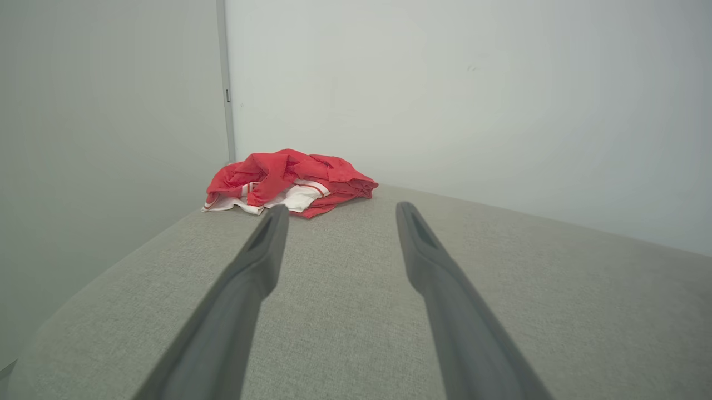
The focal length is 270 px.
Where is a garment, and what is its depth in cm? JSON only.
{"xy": [289, 178], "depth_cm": 42.9}
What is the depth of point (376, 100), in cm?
69.9
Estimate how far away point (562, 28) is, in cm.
54.0
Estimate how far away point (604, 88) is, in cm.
55.7
